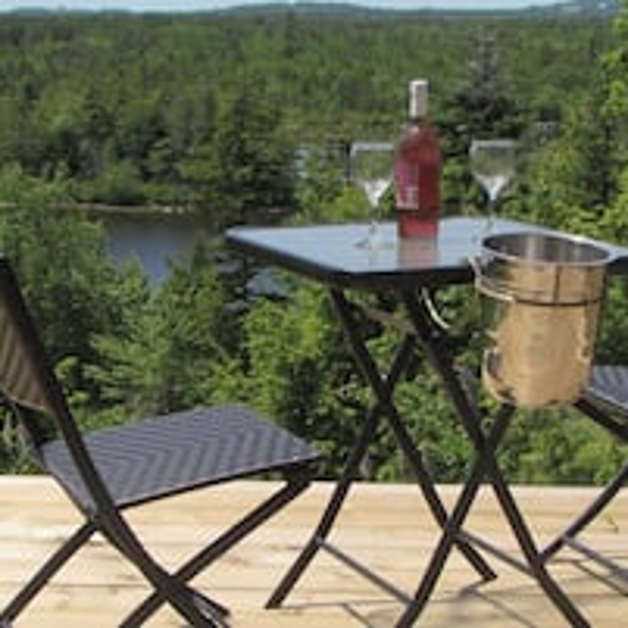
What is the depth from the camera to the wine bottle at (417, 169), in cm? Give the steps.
Edges: (416, 79), (416, 241)
True span parallel to the image plane ≈ 28.0 cm
Span in the image = 241 - 79 = 162 px
Focal length ≈ 1410 px
Distance from the camera = focal length · true span / span in the image = 1410 · 28.0 / 162 = 243.7 cm
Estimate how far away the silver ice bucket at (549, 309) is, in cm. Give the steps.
Edges: (540, 230), (540, 408)
True span parallel to the image plane ≈ 25.5 cm
Span in the image = 408 - 230 = 178 px
Distance from the camera = focal length · true span / span in the image = 1410 · 25.5 / 178 = 202.0 cm
